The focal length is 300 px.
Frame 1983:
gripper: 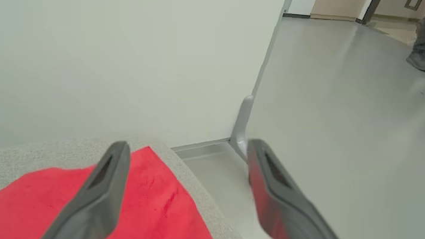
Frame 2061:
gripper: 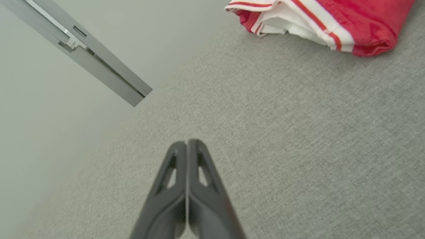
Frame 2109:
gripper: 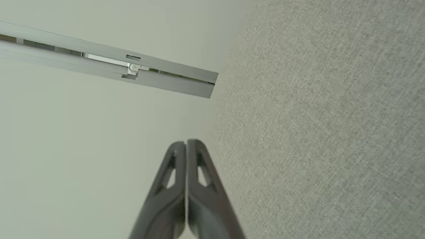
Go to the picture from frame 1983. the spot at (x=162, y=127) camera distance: 0.85 m
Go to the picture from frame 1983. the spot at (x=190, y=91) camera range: 0.84 m
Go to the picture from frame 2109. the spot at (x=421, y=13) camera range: 0.16 m
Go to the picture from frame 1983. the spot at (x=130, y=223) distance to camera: 0.27 m
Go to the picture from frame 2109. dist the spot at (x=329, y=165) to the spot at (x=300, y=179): 0.03 m
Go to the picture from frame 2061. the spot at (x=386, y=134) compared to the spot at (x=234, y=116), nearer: The spot at (x=386, y=134)
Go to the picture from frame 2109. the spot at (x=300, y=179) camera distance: 0.22 m
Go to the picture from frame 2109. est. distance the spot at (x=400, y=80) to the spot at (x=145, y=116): 0.70 m
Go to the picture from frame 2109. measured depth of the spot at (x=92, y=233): 1.00 m
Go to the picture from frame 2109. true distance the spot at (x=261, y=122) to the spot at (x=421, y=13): 0.14 m
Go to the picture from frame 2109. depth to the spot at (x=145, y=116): 0.81 m
